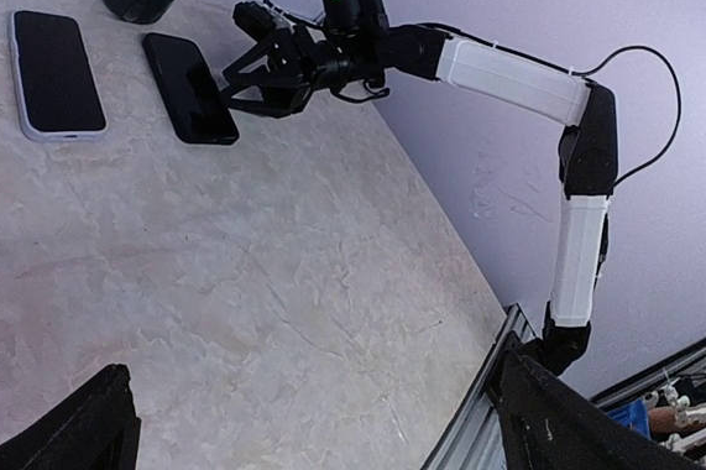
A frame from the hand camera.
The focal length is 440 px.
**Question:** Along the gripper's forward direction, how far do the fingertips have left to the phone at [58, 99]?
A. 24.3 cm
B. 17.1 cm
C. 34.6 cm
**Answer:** A

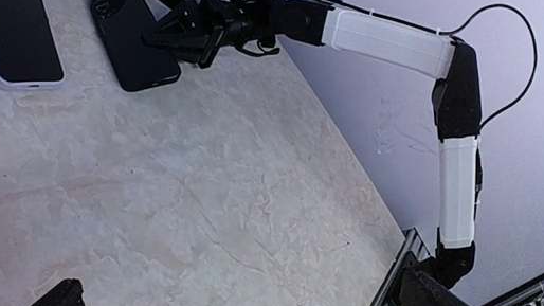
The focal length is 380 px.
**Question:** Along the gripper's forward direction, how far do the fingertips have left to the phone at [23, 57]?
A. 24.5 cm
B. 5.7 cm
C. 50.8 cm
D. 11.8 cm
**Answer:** A

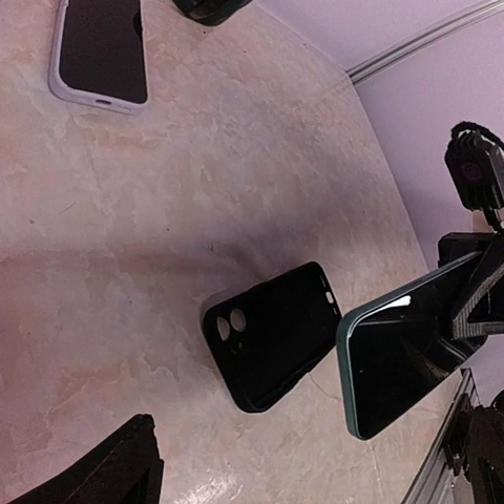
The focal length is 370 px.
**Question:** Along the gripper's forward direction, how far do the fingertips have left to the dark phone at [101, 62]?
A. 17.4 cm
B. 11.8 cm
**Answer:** A

